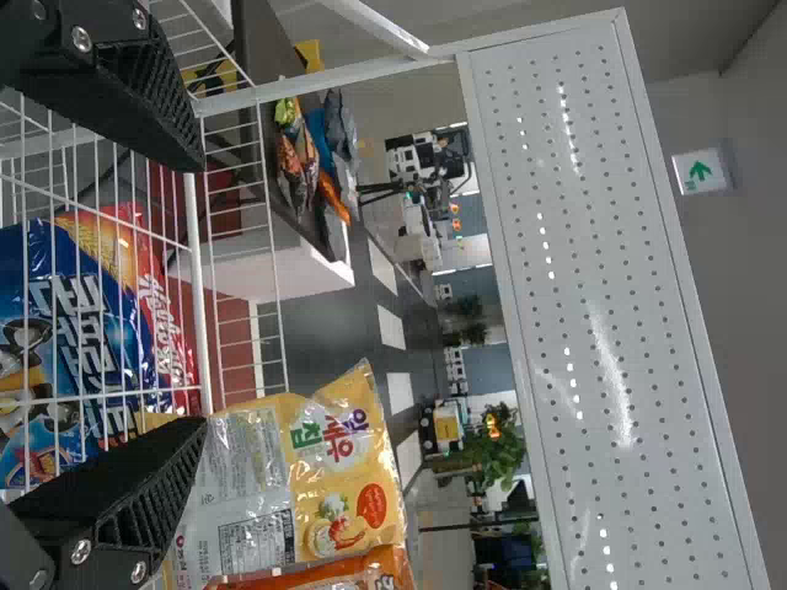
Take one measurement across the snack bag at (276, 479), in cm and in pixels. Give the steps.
True size ≈ 15.0 cm
Opposite edges: (258, 400), (295, 562)
Size in pixels = √((295 − 258)² + (562 − 400)²) = 166 px
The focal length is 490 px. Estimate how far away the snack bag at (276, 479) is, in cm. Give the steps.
Distance = focal length × true size ÷ size in pixels = 490 × 15.0 ÷ 166 = 44.3 cm
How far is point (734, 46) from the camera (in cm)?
229.2
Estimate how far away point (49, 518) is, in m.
0.101
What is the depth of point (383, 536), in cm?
47.5
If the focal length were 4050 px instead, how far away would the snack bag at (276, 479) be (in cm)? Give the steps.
Distance = focal length × true size ÷ size in pixels = 4050 × 15.0 ÷ 166 = 366.0 cm
